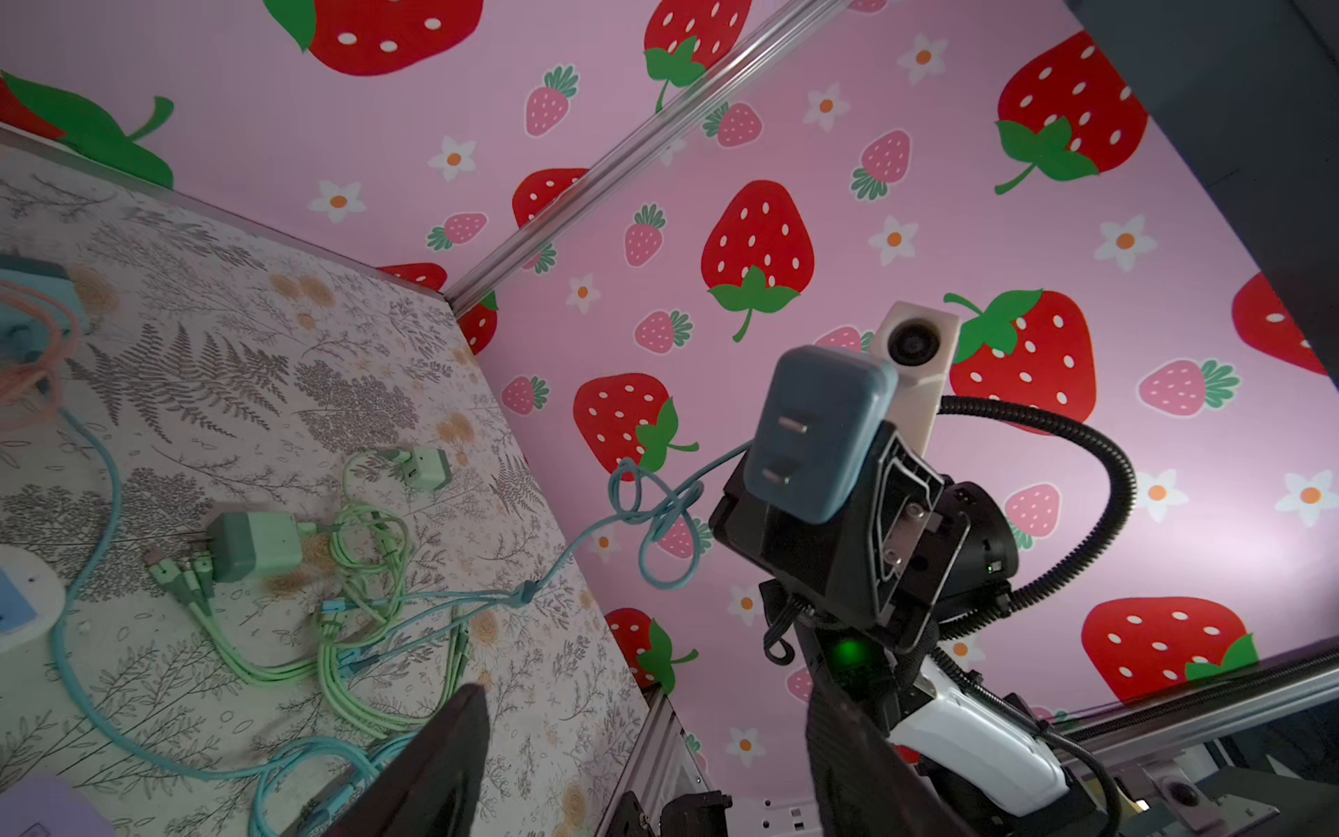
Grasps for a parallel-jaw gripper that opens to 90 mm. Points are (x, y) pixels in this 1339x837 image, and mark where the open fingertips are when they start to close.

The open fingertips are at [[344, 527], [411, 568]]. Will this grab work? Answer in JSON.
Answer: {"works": false, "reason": "off_balance"}

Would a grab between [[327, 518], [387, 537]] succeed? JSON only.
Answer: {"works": false, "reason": "finger_hits_object"}

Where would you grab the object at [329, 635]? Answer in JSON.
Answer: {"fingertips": [[349, 555], [368, 503]]}

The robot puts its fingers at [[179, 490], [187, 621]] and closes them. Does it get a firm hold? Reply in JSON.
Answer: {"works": false, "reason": "misses"}

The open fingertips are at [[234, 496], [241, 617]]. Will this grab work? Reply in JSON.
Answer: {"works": true}

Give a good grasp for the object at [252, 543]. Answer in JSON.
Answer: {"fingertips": [[243, 505], [245, 606]]}

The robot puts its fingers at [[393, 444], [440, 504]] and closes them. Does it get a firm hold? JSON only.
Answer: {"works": true}

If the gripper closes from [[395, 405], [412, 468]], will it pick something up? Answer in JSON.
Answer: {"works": false, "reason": "finger_hits_object"}

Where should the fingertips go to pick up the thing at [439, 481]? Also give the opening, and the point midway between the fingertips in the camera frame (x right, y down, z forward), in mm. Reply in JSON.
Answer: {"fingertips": [[409, 442], [429, 507]], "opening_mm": 80, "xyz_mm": [-262, 36, 533]}

